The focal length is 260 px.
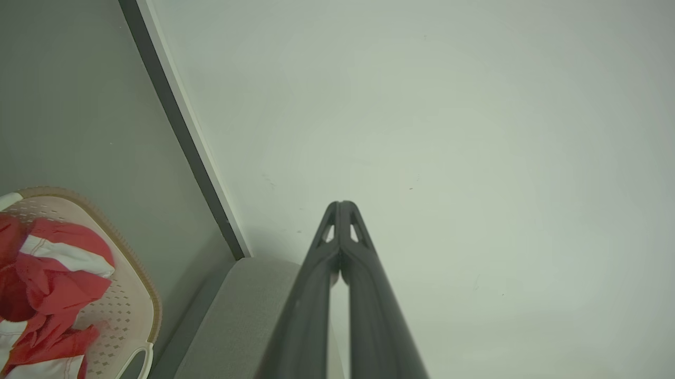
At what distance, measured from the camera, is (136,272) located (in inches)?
14.54

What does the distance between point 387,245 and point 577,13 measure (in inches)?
26.78

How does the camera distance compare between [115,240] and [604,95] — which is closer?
[115,240]

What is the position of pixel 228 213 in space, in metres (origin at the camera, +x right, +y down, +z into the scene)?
(-0.327, 0.040, 0.737)

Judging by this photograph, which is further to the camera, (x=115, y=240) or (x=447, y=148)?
(x=447, y=148)

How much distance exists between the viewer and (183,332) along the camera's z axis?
572 millimetres

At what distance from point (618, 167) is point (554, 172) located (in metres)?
0.16

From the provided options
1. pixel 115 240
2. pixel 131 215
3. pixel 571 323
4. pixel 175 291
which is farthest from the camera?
pixel 571 323

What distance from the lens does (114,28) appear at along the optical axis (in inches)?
18.43

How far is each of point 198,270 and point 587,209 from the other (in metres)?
1.10

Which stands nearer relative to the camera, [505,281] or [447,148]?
[447,148]

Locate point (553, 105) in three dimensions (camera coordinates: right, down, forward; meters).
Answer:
(0.475, -0.213, 0.549)

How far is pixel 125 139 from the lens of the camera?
0.50m

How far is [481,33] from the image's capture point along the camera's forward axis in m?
0.49

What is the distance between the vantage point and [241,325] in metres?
0.56

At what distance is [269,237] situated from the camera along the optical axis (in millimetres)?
793

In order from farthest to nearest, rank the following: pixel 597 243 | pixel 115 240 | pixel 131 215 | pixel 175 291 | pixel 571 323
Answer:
pixel 571 323, pixel 597 243, pixel 175 291, pixel 131 215, pixel 115 240

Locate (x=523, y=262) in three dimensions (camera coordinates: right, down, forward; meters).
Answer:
(0.591, 0.203, 0.806)

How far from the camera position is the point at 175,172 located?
632 mm

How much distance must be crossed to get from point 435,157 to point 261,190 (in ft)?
1.53

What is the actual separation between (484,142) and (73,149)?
82.6 centimetres

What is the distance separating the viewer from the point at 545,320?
967 mm

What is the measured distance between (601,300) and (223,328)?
127.3cm
